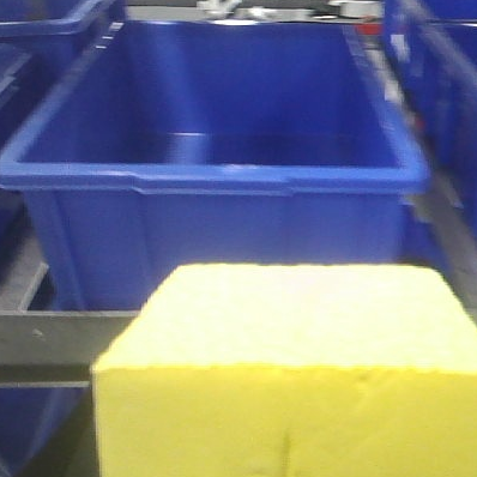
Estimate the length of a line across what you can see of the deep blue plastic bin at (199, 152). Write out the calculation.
Actual size ≈ 39.0 cm
Opposite edges: (6, 188), (399, 115)
Size in the image = √((399 − 6)² + (188 − 115)²) = 400 px
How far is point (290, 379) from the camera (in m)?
0.077
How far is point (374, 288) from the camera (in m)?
0.102
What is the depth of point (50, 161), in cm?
56.9
